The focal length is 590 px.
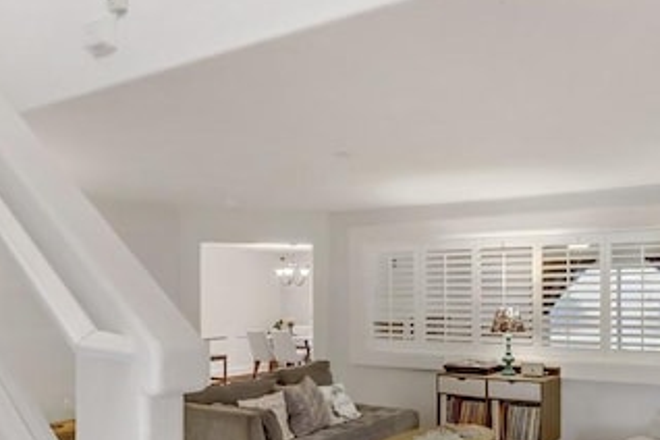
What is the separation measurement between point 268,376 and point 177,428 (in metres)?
3.77

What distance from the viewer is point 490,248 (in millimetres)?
5357

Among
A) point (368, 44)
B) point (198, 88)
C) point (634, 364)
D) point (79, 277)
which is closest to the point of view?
point (79, 277)

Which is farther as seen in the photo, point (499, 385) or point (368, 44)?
point (499, 385)

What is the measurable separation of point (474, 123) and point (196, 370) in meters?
2.25

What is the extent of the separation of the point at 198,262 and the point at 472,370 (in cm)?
291

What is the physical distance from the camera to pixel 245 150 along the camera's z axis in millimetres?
3773

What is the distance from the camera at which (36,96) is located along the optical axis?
124 inches

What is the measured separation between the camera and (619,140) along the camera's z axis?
3136 millimetres

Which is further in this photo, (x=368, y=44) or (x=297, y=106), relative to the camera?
(x=297, y=106)

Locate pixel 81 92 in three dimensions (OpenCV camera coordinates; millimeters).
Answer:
(-1032, -526, 2922)

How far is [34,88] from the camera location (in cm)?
316

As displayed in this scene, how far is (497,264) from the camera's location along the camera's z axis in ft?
17.4

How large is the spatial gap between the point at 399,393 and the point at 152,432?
508cm

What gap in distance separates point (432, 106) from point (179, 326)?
192 centimetres

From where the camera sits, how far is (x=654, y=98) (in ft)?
8.06

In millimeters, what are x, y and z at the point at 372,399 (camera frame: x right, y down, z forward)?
(461, 1902, 6059)

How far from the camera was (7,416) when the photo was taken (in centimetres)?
155

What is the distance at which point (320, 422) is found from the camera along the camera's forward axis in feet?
14.4

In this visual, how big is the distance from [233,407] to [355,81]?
8.34 feet

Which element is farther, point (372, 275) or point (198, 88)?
point (372, 275)

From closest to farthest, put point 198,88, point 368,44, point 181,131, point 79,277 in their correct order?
point 79,277 → point 368,44 → point 198,88 → point 181,131

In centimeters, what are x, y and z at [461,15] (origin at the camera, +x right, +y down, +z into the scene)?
(42, -63, 188)
